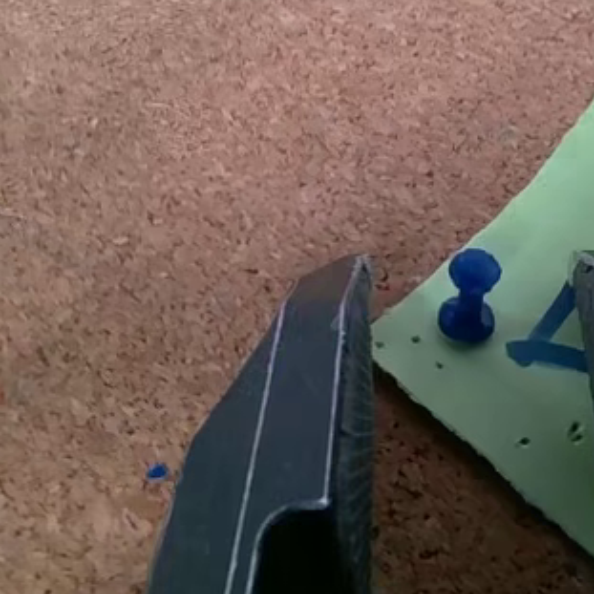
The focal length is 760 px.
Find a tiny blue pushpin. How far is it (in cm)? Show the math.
Pixel: (466, 321)
Opposite edges: (463, 343), (476, 248)
Apparent size = sqrt((476 - 463)^2 + (343 - 248)^2) = 96 px
Real size ≈ 1.3 cm
Depth = focal length * real size / apparent size = 760 * 1.3 / 96 = 10.3 cm
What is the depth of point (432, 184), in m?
0.119
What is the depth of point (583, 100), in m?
0.128
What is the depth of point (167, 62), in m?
0.141
